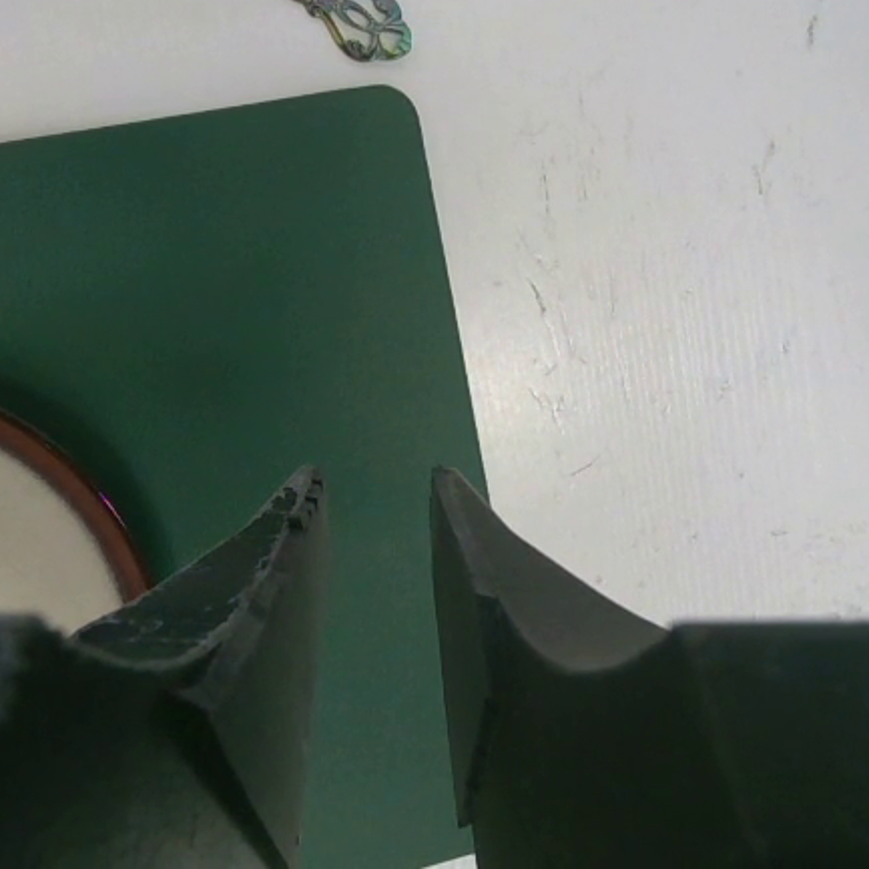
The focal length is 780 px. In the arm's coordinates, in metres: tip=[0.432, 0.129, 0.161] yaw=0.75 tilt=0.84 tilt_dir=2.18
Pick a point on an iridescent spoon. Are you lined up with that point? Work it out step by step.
Iridescent spoon: at (364, 21)
Spot straight below the gripper: (328, 420)
Gap right in the image ≈ 0.013 m
Gap up in the image ≈ 0.143 m
Image right, in the arm's axes = (cos(yaw), sin(yaw)) = (cos(0.75), sin(0.75)) = (0.732, 0.682)
Image up, in the arm's axes = (-sin(yaw), cos(yaw)) = (-0.682, 0.732)
Move = gap right × image right + gap up × image up = 0.013 × (0.732, 0.682) + 0.143 × (-0.682, 0.732) = (-0.088, 0.114) m
Target = tip + move = (0.432, 0.129) + (-0.088, 0.114) = (0.344, 0.243) m
Distance to move = √((-0.088)² + 0.114²) = 0.144 m
Lined up (within 0.02 m)? 0.144 ≥ 0.02, so no
